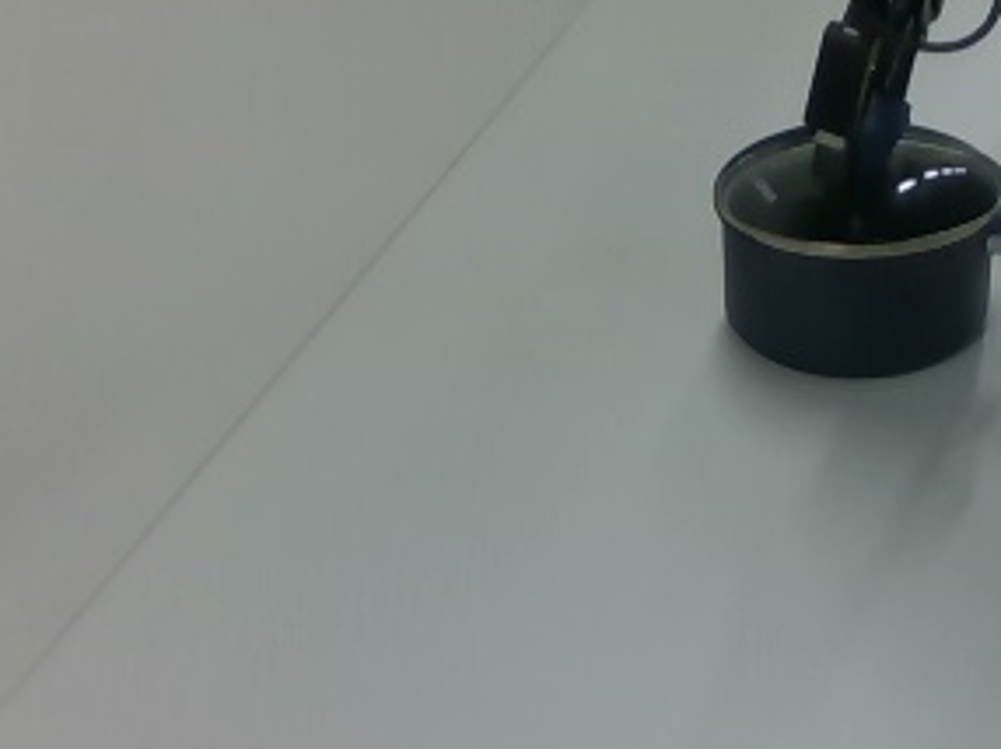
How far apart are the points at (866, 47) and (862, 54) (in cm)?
0.4
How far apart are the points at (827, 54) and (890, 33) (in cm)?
4.7
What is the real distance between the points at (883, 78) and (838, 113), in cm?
3.4
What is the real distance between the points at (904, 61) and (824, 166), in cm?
10.1
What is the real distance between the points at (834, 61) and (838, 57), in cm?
0.3
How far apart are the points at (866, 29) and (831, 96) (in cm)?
5.0
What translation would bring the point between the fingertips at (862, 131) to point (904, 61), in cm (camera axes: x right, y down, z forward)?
2.6, -4.2, 1.1
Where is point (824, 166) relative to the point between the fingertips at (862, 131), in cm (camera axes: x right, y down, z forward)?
-2.7, 2.5, -4.3
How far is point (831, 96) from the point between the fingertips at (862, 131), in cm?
7.3
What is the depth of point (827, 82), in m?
1.129
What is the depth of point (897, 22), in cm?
115.0
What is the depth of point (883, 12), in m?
1.128
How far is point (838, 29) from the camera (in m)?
1.114
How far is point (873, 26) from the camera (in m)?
1.131
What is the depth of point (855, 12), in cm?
113.3
